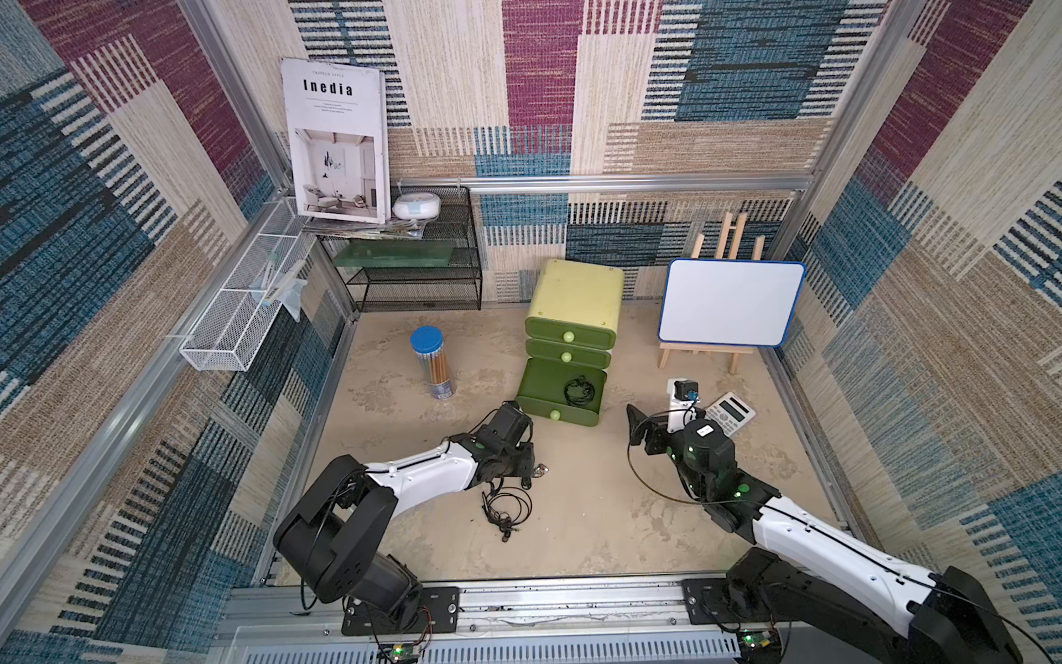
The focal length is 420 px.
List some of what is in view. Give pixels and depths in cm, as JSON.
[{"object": "black earphones large loop", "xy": [567, 387], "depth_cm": 103.5}, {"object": "black earphones round coil", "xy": [578, 390], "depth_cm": 103.3}, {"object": "green three-drawer cabinet", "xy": [571, 322], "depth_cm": 88.8}, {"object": "black wire shelf rack", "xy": [439, 270], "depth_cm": 116.8}, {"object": "small whiteboard on easel", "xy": [710, 305], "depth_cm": 99.6}, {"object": "white calculator", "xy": [732, 414], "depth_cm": 98.1}]
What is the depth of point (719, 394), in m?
1.030
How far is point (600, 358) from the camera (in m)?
0.952
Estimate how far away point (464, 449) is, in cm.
64.0
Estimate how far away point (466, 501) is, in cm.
87.4
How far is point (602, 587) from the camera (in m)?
0.785
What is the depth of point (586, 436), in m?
0.961
